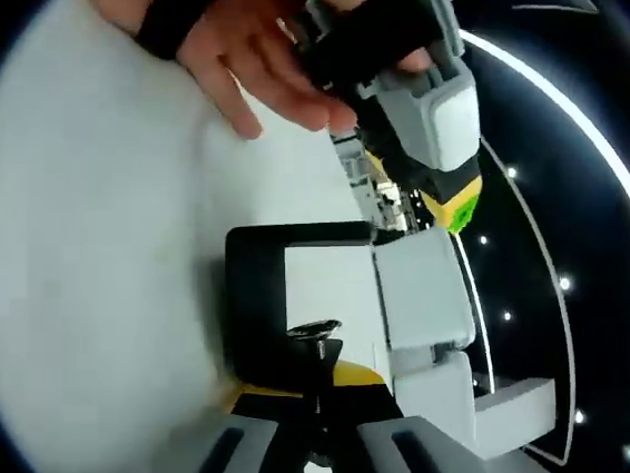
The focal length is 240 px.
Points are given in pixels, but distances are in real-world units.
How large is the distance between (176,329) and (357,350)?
0.273 meters

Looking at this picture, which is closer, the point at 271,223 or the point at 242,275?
the point at 242,275

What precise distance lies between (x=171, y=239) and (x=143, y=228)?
13mm

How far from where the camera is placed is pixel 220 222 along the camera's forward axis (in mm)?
103

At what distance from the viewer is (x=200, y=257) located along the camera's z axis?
0.280 ft

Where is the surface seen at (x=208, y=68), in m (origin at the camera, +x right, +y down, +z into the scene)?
(-0.056, -0.089, 0.091)

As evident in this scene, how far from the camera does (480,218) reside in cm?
358.6

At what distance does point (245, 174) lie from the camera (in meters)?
0.134

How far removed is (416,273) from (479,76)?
11.353 ft

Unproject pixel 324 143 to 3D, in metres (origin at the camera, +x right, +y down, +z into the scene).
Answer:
(0.018, -0.185, 0.438)

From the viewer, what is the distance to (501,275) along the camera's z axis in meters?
3.072

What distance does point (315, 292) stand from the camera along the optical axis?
0.647 feet

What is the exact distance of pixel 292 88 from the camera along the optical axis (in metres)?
0.118

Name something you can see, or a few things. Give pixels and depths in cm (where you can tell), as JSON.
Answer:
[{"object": "white desk", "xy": [100, 289]}, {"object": "black C-shaped clamp fixture", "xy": [253, 299], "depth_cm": 8.3}, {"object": "small screw knob", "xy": [312, 332]}]

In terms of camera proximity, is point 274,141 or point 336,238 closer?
point 336,238

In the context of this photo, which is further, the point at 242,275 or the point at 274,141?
the point at 274,141

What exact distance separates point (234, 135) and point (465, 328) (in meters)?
0.697

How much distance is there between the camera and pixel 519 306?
2.546 meters
